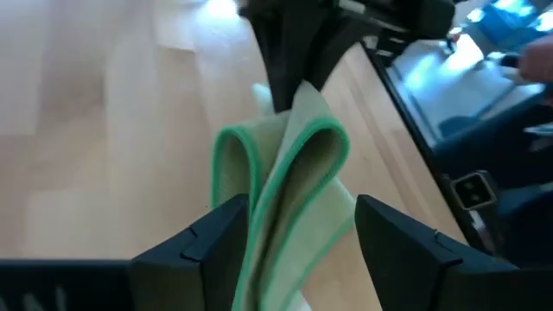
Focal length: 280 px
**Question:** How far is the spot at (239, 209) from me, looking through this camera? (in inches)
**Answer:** Depth: 3.4 in.

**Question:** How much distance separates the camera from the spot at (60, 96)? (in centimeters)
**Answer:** About 24.0 cm from the camera.

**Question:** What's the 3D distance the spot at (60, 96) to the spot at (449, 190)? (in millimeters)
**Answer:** Somewhere around 484 mm.

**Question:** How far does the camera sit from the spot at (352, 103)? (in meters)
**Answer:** 0.429 m from the camera.

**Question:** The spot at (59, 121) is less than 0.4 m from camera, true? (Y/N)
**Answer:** Y

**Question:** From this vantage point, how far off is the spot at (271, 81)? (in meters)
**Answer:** 0.181 m or so.

